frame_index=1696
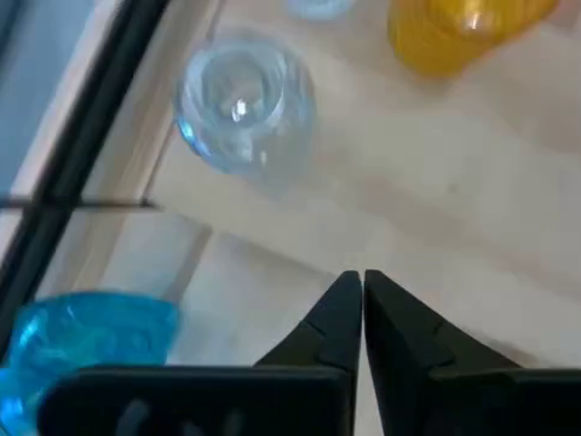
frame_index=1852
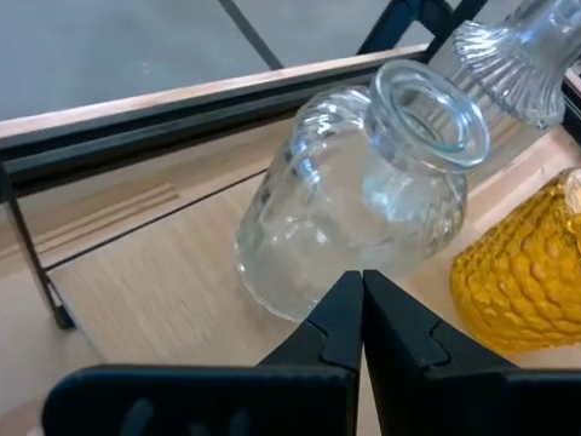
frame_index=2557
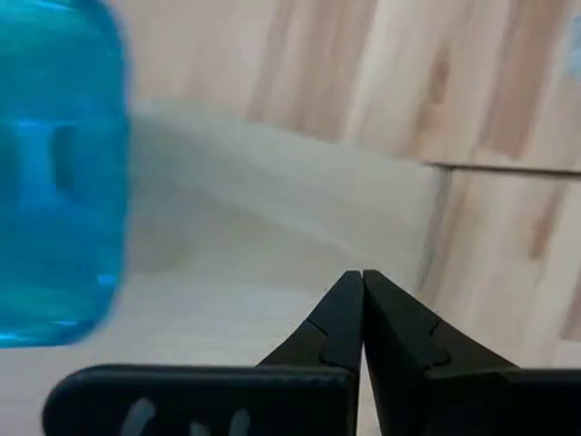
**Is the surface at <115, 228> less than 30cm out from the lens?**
yep

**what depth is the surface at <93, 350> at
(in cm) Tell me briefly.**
It's roughly 16.8cm from the lens.

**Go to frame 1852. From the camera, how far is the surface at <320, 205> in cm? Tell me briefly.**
11.8cm, roughly.

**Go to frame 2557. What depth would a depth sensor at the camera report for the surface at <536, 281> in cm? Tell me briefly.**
It's 27.6cm away.

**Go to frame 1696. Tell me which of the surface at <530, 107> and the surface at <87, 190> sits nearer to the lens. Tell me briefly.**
Closer: the surface at <530, 107>

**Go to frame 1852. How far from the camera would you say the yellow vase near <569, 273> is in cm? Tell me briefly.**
The camera is 13.9cm from the yellow vase near <569, 273>.

